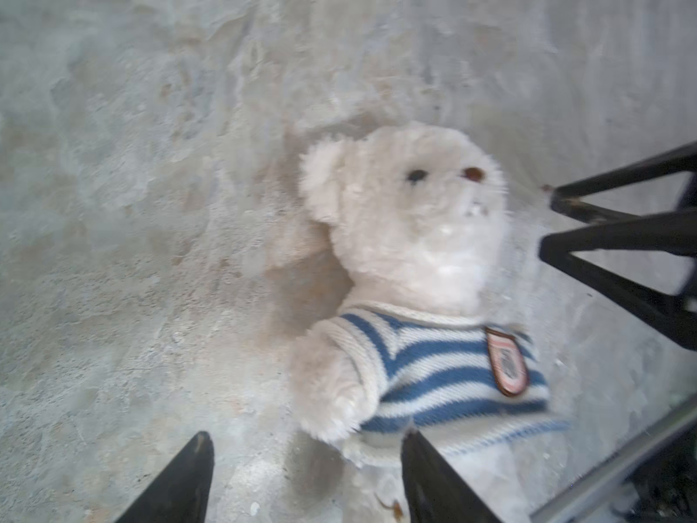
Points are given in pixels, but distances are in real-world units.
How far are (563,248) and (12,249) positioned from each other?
353 millimetres

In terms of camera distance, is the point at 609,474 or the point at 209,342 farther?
the point at 609,474

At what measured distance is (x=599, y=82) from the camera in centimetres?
37.4

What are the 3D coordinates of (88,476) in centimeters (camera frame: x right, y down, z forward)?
(-18.0, 13.9, 17.0)

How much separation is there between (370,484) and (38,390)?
0.229 m

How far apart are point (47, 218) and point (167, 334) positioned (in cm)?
11.4

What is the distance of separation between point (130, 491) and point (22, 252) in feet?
0.575

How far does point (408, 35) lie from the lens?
298 mm

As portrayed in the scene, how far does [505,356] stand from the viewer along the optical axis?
7.65 inches

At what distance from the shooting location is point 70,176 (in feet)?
0.615

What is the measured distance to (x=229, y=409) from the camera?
207 mm

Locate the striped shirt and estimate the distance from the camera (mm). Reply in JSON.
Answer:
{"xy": [436, 371], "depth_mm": 171}

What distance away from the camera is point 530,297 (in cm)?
31.3

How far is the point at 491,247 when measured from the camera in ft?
0.671

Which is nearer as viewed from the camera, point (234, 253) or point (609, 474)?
point (234, 253)

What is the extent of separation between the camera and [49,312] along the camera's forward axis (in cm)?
17.3

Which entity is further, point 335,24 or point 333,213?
point 335,24

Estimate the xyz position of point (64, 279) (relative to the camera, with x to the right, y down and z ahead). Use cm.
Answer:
(-20.2, 1.1, 17.9)

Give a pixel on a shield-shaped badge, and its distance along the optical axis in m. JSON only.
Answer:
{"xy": [507, 362], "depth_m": 0.193}
